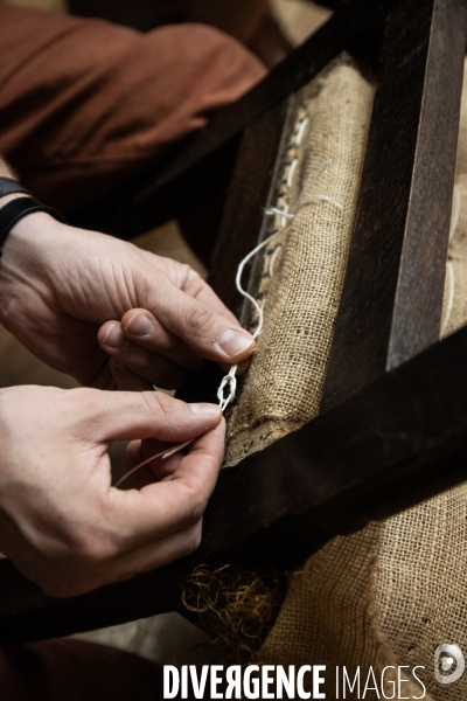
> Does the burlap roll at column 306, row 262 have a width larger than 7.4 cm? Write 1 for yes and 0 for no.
0
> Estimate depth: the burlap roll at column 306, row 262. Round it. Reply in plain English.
About 56 cm from the camera.
